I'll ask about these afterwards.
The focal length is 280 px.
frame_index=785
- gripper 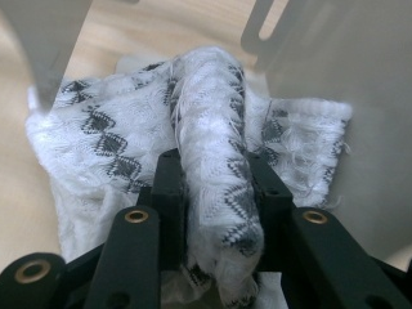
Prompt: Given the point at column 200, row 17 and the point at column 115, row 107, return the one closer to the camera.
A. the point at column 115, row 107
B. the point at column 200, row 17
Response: A

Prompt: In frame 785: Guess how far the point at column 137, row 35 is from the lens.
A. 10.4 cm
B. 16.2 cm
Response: B

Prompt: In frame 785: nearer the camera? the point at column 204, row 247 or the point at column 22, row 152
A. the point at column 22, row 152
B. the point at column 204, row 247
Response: B

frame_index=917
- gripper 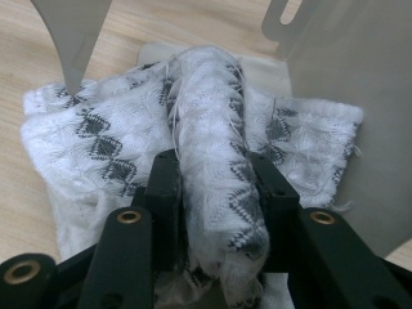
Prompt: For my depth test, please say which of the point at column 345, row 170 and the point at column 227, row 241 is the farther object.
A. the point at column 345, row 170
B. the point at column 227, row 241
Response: A

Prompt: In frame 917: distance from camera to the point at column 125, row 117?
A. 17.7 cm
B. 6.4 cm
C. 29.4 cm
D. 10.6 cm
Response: D

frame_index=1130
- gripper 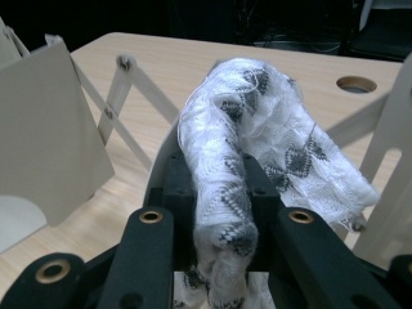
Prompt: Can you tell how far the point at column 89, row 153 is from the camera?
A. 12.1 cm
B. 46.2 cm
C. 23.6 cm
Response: C

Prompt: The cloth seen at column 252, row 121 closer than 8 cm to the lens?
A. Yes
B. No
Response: B

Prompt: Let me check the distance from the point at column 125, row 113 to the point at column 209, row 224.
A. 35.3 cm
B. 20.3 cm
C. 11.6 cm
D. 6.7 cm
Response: A

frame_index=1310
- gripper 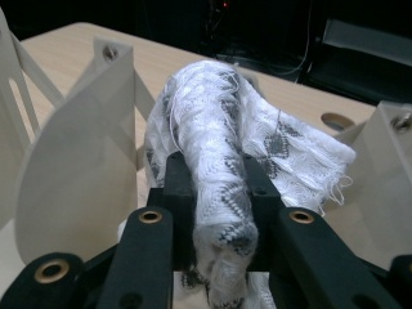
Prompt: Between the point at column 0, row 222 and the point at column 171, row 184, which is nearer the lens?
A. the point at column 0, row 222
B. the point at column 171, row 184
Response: B

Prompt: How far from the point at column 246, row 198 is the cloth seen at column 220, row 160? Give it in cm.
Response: 1.2 cm.

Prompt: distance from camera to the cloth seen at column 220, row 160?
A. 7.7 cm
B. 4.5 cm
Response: A

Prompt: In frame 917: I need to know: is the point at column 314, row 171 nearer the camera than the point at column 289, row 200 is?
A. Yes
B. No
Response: B

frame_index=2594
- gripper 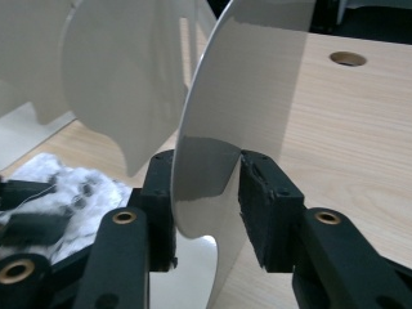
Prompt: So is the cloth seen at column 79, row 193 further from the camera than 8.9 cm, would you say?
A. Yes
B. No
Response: A

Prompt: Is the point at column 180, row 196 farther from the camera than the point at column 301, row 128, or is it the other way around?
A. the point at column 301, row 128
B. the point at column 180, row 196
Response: A

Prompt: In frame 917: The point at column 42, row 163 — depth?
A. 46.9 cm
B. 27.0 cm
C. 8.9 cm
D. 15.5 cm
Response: C

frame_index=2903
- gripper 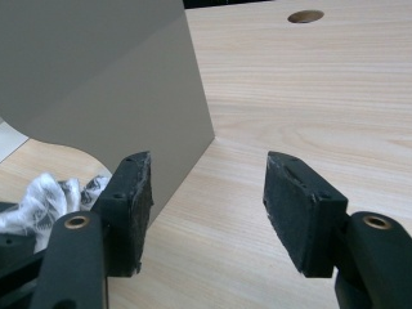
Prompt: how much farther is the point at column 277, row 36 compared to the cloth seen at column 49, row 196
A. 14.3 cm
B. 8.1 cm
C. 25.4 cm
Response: C

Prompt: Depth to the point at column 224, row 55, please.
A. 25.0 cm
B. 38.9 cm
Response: B

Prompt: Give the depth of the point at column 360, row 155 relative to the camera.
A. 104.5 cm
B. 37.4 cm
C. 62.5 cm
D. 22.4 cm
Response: D

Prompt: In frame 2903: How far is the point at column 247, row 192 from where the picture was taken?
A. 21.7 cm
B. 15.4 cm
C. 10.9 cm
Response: A

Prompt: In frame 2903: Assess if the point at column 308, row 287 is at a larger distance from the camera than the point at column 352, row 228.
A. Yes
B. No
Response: A

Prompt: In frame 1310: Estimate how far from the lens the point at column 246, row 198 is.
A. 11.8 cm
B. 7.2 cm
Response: B

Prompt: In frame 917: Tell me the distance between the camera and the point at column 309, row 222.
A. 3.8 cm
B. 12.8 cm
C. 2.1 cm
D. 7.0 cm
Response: D

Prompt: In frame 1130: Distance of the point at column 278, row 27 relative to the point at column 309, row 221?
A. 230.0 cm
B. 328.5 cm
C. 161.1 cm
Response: A

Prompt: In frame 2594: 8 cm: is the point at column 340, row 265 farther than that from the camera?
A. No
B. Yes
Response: A

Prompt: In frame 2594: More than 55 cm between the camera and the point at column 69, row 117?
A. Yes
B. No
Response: B

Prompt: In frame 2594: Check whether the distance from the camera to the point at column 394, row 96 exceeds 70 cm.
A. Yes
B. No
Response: B

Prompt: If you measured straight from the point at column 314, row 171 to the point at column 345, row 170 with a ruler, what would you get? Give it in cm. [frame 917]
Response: 1.6 cm.

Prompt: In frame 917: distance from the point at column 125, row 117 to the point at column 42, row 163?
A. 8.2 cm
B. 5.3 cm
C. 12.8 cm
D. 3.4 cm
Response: D

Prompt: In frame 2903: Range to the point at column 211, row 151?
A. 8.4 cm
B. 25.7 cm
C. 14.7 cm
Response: B

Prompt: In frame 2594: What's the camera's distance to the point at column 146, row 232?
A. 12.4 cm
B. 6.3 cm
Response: B

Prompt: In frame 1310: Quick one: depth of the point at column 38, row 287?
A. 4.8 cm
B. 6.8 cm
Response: A

